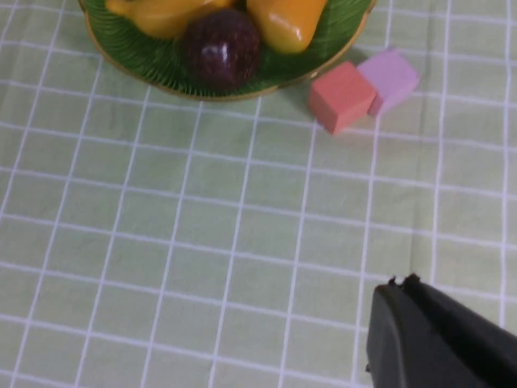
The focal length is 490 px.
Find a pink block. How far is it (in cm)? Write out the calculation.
Position in the image: (386, 69)
Edges: (371, 57), (399, 103)
Apparent size = √((399 - 371)² + (103 - 57)²) = 54 px
Real size ≈ 4.1 cm
Distance from the camera = focal length × real size / apparent size = 490 × 4.1 / 54 = 37.2 cm
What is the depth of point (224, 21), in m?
0.35
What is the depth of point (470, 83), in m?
0.39
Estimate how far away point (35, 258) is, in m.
0.39
